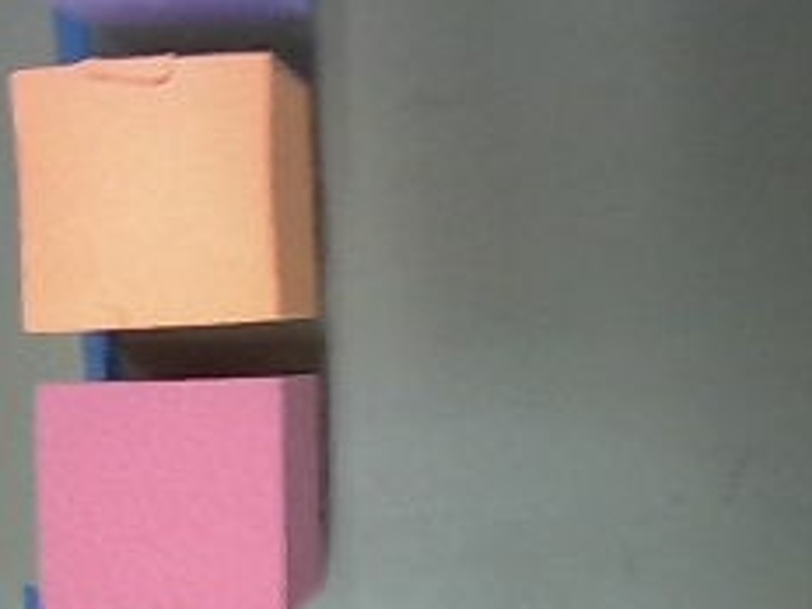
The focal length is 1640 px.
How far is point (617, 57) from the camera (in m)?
0.424
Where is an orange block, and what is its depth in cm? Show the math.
Position in the image: (162, 166)
Edge pixels: (21, 199), (314, 183)
Apparent size = sqrt((314 - 21)^2 + (199 - 183)^2) = 293 px
Physical size: about 7.3 cm
Distance = focal length * physical size / apparent size = 1640 * 7.3 / 293 = 40.9 cm
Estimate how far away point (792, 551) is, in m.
0.440
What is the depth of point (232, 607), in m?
0.395
